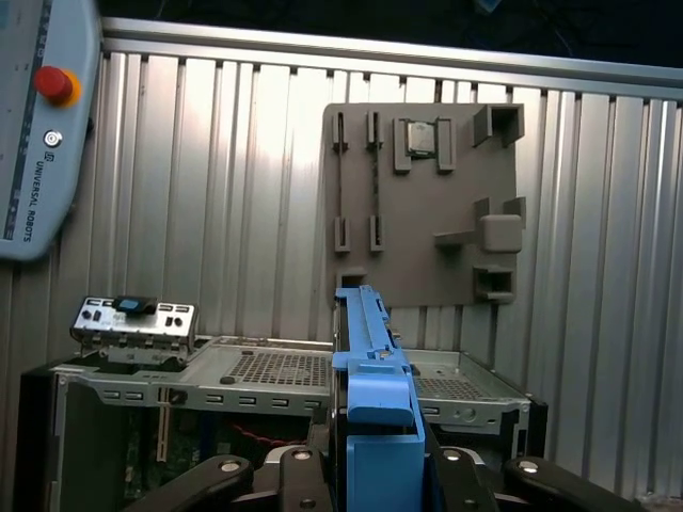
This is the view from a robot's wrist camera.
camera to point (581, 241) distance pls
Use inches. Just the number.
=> 18.3
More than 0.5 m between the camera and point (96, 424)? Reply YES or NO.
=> NO
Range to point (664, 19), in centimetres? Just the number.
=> 127.2
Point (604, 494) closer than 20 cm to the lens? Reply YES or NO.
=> YES
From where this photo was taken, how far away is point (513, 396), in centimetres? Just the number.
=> 32.0
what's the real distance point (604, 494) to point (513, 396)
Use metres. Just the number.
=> 0.239
